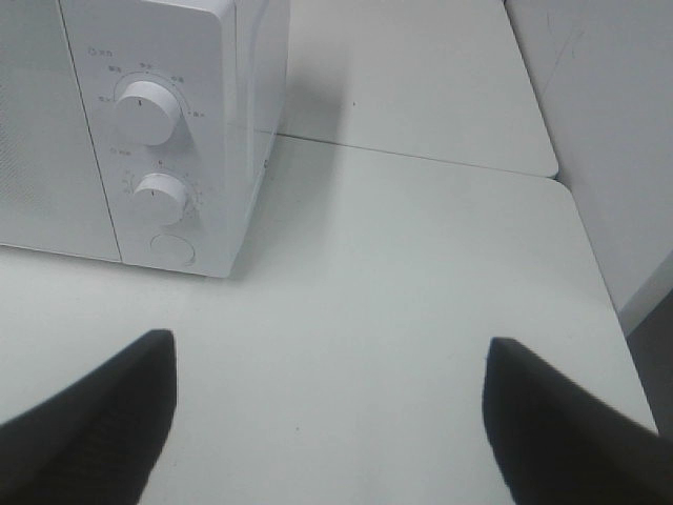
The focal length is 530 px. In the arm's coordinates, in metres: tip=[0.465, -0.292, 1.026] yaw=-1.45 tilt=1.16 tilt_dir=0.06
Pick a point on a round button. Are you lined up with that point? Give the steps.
Round button: pixel (148, 113)
Spot straight below the gripper: below the image
Gap right in the image ≈ -0.099 m
Gap up in the image ≈ 0.212 m
Image right, in the arm's axes = (cos(yaw), sin(yaw)) = (cos(-1.45), sin(-1.45)) = (0.121, -0.993)
Image up, in the arm's axes = (-sin(yaw), cos(yaw)) = (0.993, 0.121)
Move = gap right × image right + gap up × image up = -0.099 × (0.121, -0.993) + 0.212 × (0.993, 0.121) = (0.199, 0.124) m
Target = tip + move = (0.465, -0.292) + (0.199, 0.124) = (0.664, -0.168) m
Distance to move = √(0.199² + 0.124²) = 0.234 m
Lined up (within 0.02 m)? 0.234 ≥ 0.02, so no
